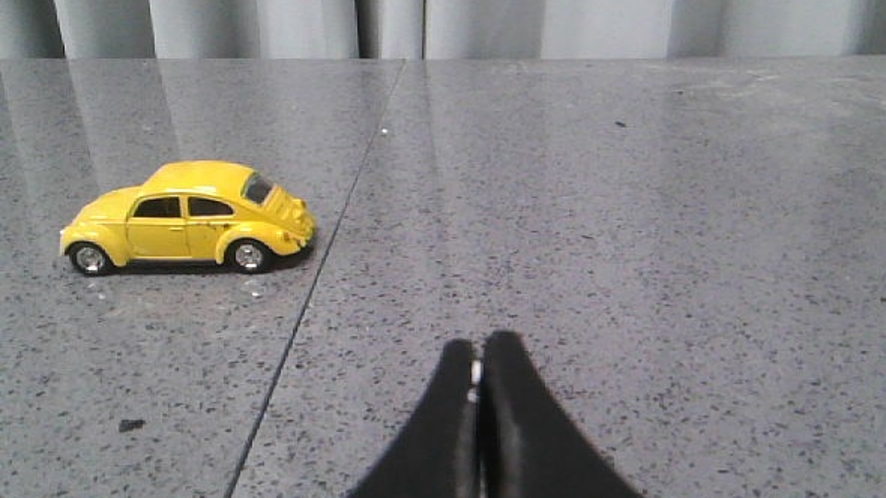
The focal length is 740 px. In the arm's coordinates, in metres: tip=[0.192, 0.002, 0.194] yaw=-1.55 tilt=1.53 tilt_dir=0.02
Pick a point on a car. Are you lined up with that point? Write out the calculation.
Car: at (189, 216)
Spot straight below the gripper: below the picture
Gap right in the picture: about -0.130 m
Gap up in the picture: about 0.195 m
Picture right, in the arm's axes = (cos(yaw), sin(yaw)) = (cos(-1.55), sin(-1.55)) = (0.021, -1.000)
Picture up, in the arm's axes = (-sin(yaw), cos(yaw)) = (1.000, 0.021)
Move = gap right * picture right + gap up * picture up = -0.130 * (0.021, -1.000) + 0.195 * (1.000, 0.021) = (0.192, 0.134) m
Target = tip + move = (0.192, 0.002) + (0.192, 0.134) = (0.384, 0.136) m
Length of the move = sqrt(0.192^2 + 0.134^2) = 0.234 m
Lined up (within 0.02 m)? 0.234 >= 0.02, so no
